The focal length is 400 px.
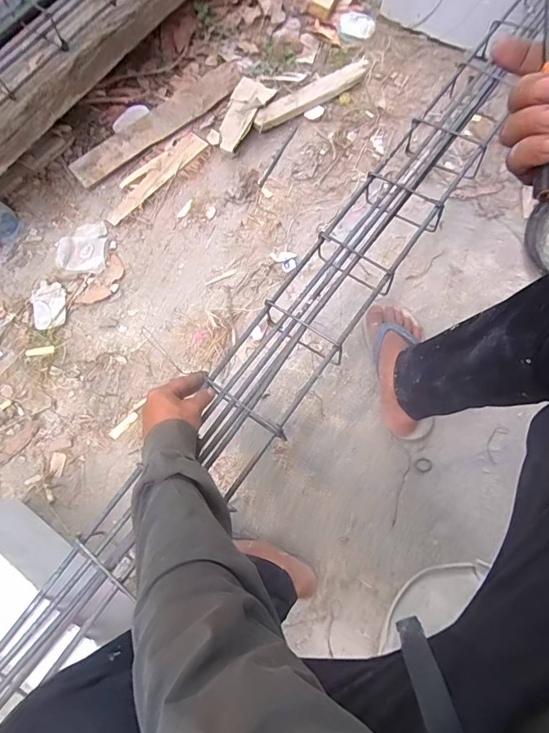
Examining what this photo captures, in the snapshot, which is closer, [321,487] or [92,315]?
[321,487]

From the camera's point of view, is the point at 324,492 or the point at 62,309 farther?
the point at 62,309

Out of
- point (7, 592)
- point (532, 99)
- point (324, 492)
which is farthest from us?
point (324, 492)

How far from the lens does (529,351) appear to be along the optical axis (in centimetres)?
40.2

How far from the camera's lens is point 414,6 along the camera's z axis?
3.587ft

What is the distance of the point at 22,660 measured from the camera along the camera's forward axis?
0.47 meters

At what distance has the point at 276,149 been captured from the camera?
0.99 meters

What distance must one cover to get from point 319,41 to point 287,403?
1039 mm

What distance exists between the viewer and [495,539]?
68.6 centimetres

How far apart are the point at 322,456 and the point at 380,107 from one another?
90.8cm

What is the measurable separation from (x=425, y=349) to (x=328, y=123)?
714 mm

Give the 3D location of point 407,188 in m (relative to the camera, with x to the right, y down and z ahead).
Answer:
(0.228, -0.304, 0.683)

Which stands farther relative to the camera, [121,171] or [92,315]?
[121,171]

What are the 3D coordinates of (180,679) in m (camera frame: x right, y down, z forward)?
(-0.052, 0.172, 0.220)

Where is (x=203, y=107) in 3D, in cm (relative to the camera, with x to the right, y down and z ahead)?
(-17.9, -65.0, 100.5)

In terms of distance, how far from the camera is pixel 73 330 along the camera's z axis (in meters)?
0.84

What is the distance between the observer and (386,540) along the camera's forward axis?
0.69 meters

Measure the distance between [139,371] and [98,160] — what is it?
1.798ft

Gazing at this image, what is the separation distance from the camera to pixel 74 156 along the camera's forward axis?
3.299 ft

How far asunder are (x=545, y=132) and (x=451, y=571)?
0.64 meters

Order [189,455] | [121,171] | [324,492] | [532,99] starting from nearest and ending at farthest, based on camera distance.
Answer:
[532,99] < [189,455] < [324,492] < [121,171]

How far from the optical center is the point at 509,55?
11.11 inches

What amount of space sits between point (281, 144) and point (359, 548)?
926mm
